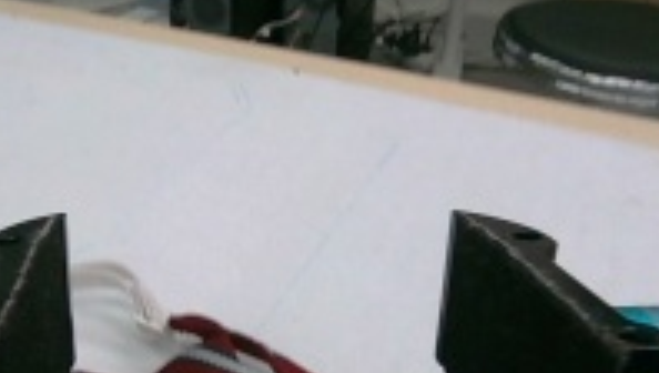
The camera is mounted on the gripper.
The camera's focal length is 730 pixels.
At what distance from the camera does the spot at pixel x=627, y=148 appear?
33.9 centimeters
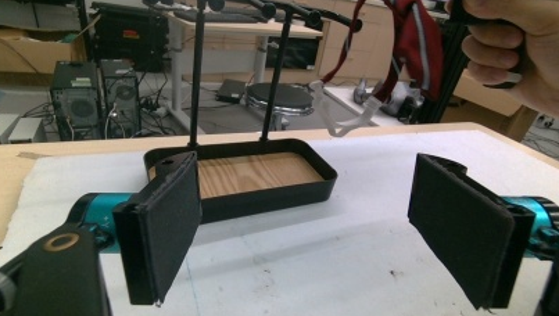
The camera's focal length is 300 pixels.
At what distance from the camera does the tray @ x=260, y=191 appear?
30.5 centimeters
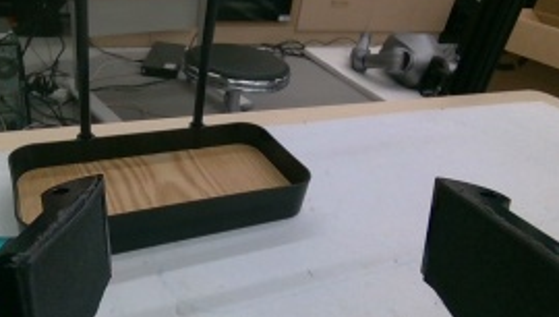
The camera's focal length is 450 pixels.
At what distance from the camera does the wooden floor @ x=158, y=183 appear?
33.9 centimeters
